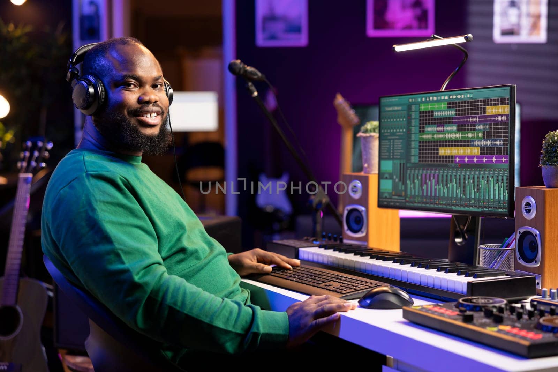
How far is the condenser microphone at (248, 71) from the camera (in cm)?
199.8
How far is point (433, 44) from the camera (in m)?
1.711
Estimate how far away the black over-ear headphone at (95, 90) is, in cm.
134.7
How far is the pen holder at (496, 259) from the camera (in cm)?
157.9
